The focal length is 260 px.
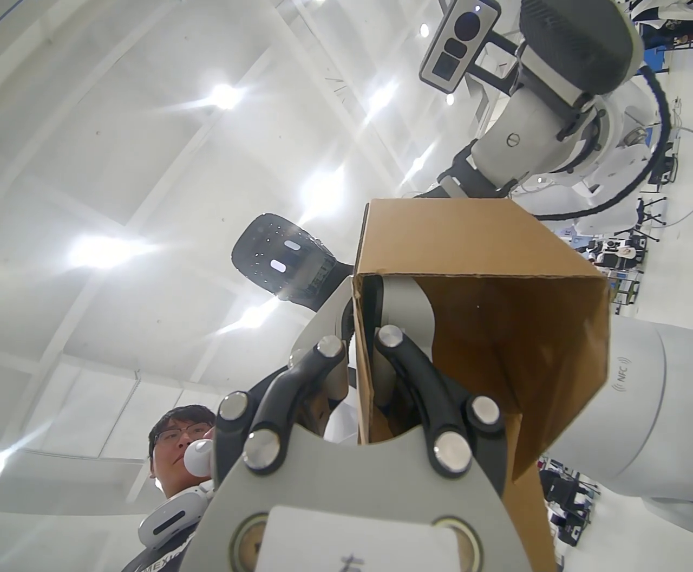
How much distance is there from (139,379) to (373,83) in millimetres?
5900

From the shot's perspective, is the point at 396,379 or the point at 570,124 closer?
the point at 396,379

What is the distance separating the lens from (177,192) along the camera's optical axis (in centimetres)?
349.4

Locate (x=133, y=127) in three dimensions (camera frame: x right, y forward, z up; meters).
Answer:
(-2.762, 3.099, 1.821)

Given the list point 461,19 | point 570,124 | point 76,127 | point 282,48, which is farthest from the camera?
point 282,48

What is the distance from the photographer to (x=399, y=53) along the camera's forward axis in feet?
13.23

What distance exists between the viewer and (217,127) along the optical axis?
345.6cm

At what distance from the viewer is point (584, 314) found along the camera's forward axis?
9.2 cm

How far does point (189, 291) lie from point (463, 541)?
15.192 feet

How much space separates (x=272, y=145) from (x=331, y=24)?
6.043 ft

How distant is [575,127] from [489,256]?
117 millimetres

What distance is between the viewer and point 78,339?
342.9 centimetres

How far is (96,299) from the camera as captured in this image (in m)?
3.41

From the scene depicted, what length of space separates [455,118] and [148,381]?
701.8cm

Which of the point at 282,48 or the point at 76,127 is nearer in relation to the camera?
the point at 76,127

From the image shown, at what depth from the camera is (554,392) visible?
107 millimetres

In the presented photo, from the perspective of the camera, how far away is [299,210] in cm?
425.0

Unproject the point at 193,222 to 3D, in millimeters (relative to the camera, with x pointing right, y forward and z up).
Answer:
(-2283, 3680, 707)

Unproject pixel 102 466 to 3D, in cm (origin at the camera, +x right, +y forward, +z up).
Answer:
(-419.7, 387.4, -325.3)

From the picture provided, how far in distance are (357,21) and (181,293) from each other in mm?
4752

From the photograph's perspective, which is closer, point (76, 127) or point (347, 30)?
point (76, 127)

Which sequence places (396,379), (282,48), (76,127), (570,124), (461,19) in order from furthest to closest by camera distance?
(282,48) → (76,127) → (461,19) → (570,124) → (396,379)

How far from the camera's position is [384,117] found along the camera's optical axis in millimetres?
4291
